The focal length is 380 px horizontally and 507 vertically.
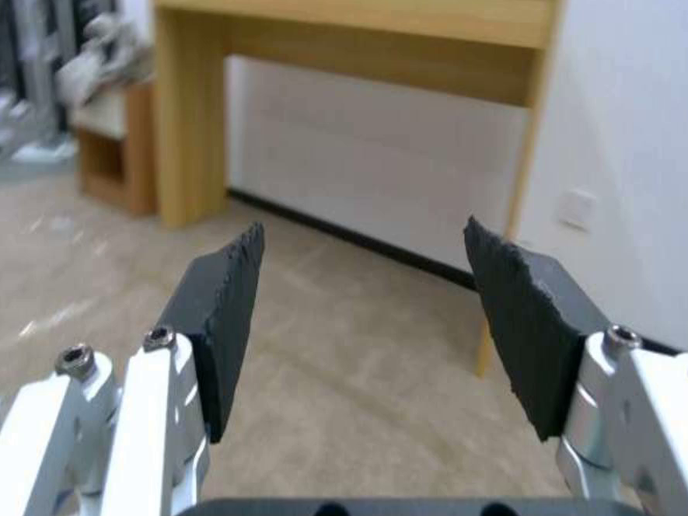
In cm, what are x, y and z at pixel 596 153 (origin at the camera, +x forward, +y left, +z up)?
(121.9, -80.9, 25.2)

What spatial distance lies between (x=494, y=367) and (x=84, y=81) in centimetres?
176.2

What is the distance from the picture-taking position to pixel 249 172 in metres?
1.95

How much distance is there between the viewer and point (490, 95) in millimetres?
1306

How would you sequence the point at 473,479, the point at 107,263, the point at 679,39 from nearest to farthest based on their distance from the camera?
the point at 473,479
the point at 679,39
the point at 107,263

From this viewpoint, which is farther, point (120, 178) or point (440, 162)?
point (120, 178)

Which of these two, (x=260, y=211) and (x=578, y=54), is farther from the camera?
(x=260, y=211)

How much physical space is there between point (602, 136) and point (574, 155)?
0.09m

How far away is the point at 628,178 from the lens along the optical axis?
3.904 ft

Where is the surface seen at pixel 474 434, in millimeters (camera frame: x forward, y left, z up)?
(925, -317, -321)

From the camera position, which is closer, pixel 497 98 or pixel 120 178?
pixel 497 98

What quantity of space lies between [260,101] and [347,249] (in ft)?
2.38

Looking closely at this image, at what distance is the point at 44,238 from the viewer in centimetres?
145.2

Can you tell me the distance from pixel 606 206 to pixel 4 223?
7.440 feet

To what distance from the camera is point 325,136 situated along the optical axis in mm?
1698

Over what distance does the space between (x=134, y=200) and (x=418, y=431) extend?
4.726 ft

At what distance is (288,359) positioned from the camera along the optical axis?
1057 mm

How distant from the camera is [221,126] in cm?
184.2

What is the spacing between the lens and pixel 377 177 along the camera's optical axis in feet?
5.28

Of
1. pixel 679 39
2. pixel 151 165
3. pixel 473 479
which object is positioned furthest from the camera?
pixel 151 165

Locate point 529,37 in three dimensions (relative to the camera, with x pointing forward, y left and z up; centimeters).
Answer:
(91.9, -44.9, 40.2)

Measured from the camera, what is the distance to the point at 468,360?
114.0 cm

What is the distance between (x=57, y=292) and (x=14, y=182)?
1.12 meters
